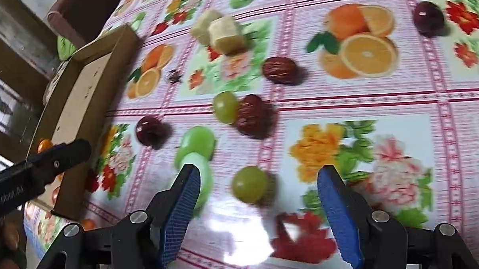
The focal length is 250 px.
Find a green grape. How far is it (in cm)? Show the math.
Position in the image: (225, 103)
Edge pixels: (223, 122), (227, 91)
Apparent size = √((227 − 223)² + (122 − 91)²) = 31 px
Real size ≈ 2.4 cm
Depth = focal length × real size ÷ apparent size = 250 × 2.4 ÷ 31 = 19.4 cm
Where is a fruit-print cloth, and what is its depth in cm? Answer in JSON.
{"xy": [404, 111], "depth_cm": 13.9}
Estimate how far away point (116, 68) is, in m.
0.307
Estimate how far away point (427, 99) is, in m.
0.135
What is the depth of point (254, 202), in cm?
14.9
